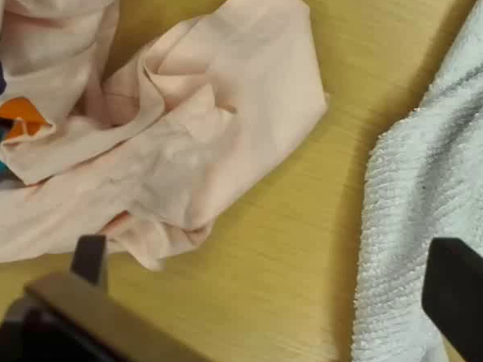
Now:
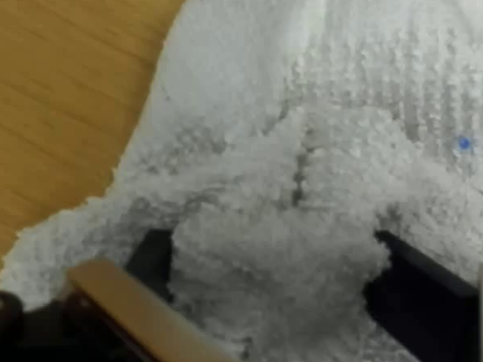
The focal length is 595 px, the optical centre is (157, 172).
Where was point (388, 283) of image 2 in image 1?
on the gripper
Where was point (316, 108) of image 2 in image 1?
out of view
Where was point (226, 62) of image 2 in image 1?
out of view
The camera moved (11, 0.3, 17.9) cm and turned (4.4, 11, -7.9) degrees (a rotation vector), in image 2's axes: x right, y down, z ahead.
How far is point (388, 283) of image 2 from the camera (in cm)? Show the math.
Same point in image 1: it moves with the camera, so can't triangulate
Estimated depth ≈ 14.1 cm
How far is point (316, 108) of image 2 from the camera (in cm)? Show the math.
Same point in image 1: out of view, so can't triangulate
Estimated depth ≈ 15.4 cm
